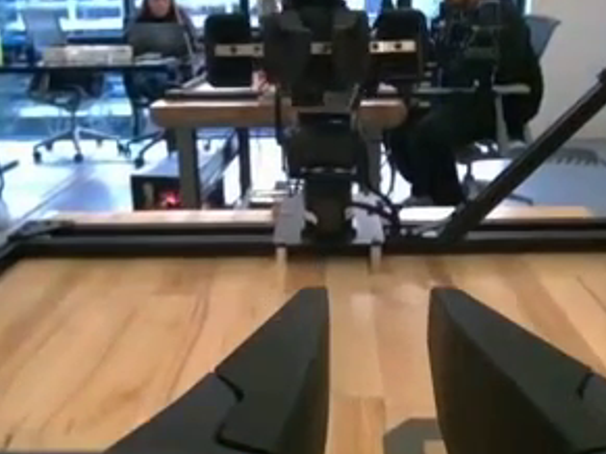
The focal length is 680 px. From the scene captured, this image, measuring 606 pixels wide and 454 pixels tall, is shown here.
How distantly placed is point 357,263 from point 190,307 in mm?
201

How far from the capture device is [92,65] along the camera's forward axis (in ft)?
12.427

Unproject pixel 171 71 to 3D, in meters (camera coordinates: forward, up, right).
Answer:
(3.814, 0.881, -0.741)

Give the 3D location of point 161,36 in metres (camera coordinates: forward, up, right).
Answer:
(3.775, 1.072, -0.794)

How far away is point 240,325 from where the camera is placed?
0.628 m

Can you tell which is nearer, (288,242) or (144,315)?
(144,315)

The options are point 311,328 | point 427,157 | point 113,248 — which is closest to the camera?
point 311,328

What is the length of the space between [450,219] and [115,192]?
3408mm

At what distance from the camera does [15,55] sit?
154.77 inches

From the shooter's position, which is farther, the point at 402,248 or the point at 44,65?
the point at 44,65

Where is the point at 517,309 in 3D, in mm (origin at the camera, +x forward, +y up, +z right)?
(640, -78, 204)

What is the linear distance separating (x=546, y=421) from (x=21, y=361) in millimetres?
580

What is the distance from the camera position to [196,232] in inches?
33.08

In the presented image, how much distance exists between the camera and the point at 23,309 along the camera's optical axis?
0.671m

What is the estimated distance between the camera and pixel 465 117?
8.292 feet

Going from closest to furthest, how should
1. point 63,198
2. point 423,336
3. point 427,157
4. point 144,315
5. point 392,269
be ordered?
point 423,336 → point 144,315 → point 392,269 → point 427,157 → point 63,198

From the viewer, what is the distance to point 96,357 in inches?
22.64

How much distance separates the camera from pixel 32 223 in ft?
2.853

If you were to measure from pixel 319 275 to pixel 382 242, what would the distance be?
0.094 meters

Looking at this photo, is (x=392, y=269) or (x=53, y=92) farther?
(x=53, y=92)

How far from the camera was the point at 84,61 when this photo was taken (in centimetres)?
378.3

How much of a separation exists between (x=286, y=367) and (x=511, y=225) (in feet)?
2.585
